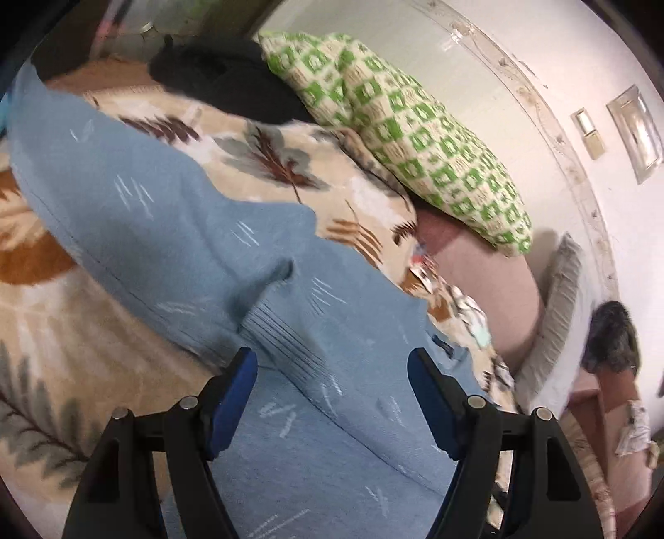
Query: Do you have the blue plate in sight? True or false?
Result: false
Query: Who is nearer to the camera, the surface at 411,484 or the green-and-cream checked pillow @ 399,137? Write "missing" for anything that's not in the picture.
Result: the surface at 411,484
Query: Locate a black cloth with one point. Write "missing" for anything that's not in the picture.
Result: 233,79
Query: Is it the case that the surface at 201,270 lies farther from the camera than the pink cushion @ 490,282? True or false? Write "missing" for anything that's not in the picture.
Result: false
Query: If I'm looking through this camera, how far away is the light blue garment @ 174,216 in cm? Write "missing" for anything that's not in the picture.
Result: ~16.6 cm
